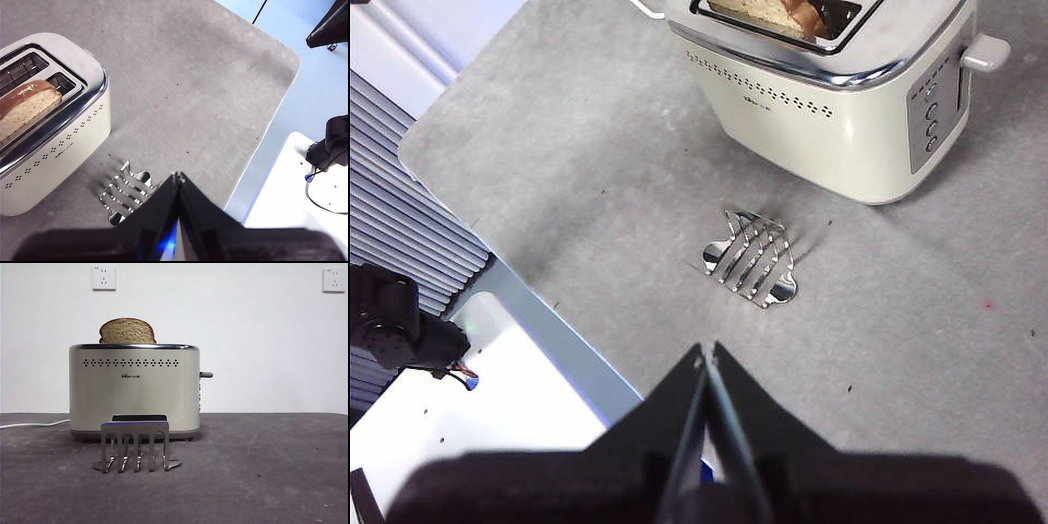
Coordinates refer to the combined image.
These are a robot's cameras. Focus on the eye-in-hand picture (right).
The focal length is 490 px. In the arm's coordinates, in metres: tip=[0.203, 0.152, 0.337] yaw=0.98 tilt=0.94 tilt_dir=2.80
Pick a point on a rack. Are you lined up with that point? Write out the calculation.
Rack: pixel (752, 258)
Going straight down, the gripper lands at: (835, 497)
Offset right in the image ≈ -0.055 m
Offset up in the image ≈ 0.220 m
Image right, in the arm's axes = (cos(yaw), sin(yaw)) = (cos(0.98), sin(0.98)) = (0.557, 0.830)
Image up, in the arm's axes = (-sin(yaw), cos(yaw)) = (-0.830, 0.557)
Move = offset right × image right + offset up × image up = -0.055 × (0.557, 0.830) + 0.220 × (-0.830, 0.557) = (-0.213, 0.077) m
Goal = tip + move = (0.203, 0.152) + (-0.213, 0.077) = (-0.010, 0.229) m
Length of the move = √((-0.213)² + 0.077²) = 0.226 m
Lined up (within 0.02 m)? 0.226 ≥ 0.02, so no
